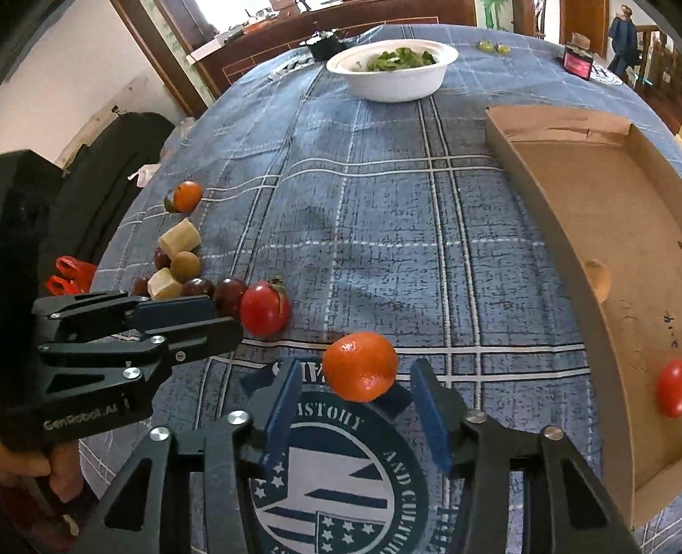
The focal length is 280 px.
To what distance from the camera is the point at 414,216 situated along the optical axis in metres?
0.184

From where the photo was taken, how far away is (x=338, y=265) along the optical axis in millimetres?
178

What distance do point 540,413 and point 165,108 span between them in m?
1.890

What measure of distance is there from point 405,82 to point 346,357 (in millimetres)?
265

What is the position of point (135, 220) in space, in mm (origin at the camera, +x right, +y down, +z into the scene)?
(-294, -85, 310)

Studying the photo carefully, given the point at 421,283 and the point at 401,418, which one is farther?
the point at 421,283

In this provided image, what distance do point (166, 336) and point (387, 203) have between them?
16.5 centimetres

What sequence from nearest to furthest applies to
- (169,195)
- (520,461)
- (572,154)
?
(520,461)
(572,154)
(169,195)

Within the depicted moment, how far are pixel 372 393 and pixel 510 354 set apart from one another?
0.077 m

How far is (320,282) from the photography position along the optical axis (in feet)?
0.577

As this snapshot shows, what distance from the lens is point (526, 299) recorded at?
13.3 centimetres

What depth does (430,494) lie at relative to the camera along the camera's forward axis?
0.333 feet

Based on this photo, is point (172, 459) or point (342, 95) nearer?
point (172, 459)

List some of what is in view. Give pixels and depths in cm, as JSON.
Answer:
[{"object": "blue checked tablecloth", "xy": [370, 200], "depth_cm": 20.1}]

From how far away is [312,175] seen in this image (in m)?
0.228

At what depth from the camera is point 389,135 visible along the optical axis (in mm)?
235

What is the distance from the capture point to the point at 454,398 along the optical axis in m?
0.082

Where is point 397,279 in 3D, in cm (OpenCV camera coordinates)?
(3.4, 0.2, 16.4)
